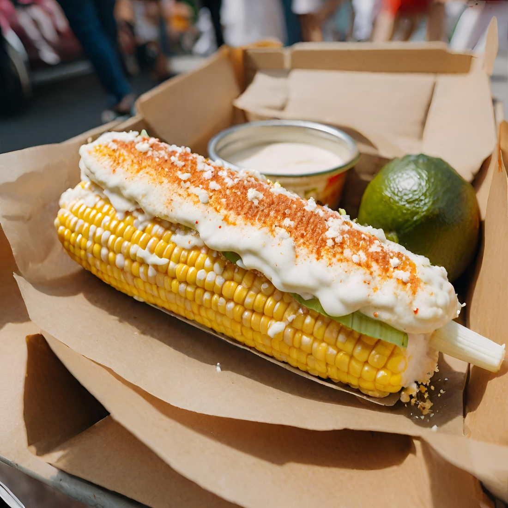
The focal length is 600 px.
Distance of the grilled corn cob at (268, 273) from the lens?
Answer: 23.2 cm from the camera.
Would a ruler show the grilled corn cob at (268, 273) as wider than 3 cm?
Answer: Yes
